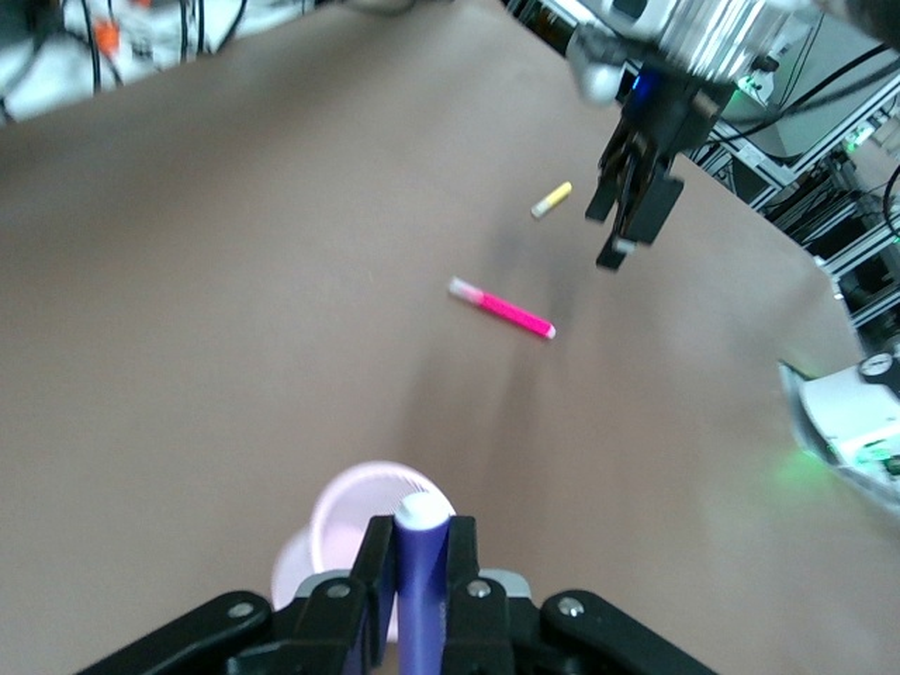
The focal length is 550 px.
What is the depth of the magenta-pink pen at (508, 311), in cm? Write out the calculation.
Physical size ≈ 13.7 cm
Opposite edges: (450, 284), (555, 333)
Size in pixels = √((555 - 450)² + (333 - 284)²) = 116 px
Distance = focal length · physical size / size in pixels = 550 · 13.7 / 116 = 65.0 cm
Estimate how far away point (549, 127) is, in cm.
100.2
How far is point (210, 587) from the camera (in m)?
0.33
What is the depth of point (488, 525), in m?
0.45
